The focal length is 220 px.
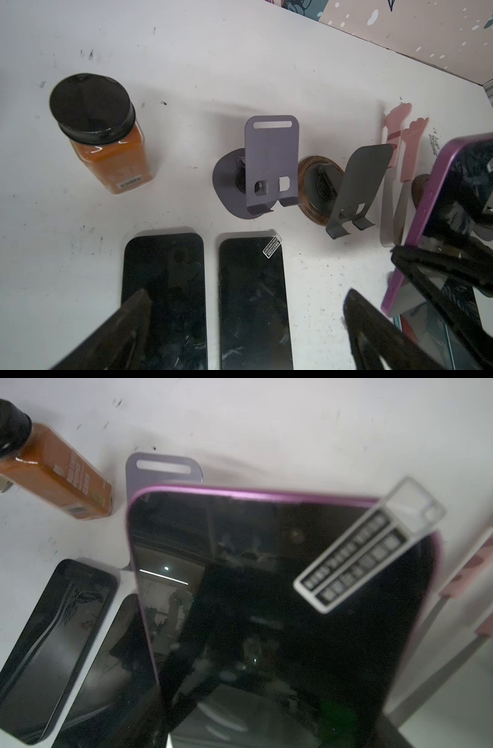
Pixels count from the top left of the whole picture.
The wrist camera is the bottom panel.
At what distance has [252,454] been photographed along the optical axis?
260 mm

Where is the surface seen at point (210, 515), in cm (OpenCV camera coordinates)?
(-0.8, -1.0, 5.0)

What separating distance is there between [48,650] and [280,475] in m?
0.282

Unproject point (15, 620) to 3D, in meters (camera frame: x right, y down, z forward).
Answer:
(-0.238, 0.055, 0.242)

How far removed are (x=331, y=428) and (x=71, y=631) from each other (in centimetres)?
34.0

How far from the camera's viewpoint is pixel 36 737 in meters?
0.201

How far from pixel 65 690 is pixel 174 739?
0.194 m

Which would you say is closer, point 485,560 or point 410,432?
point 485,560

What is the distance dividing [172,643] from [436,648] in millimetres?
215

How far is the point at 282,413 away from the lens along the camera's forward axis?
10.67 inches

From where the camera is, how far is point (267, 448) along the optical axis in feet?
0.850

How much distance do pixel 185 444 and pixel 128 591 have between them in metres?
0.175

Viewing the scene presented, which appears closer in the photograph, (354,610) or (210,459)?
(354,610)

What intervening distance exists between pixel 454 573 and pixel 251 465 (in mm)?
224

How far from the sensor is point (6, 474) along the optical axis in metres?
0.189

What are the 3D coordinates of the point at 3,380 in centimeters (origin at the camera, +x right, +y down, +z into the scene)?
(-37.8, -26.6, 36.5)

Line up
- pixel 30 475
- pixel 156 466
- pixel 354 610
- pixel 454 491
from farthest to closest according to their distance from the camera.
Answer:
pixel 454 491
pixel 30 475
pixel 156 466
pixel 354 610

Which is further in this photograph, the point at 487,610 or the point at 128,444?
the point at 128,444

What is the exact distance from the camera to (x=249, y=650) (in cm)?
6.2

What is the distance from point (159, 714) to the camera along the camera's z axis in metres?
0.072

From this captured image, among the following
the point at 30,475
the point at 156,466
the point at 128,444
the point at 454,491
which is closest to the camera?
the point at 156,466

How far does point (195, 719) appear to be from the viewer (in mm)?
81

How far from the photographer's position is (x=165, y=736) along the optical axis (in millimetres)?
69
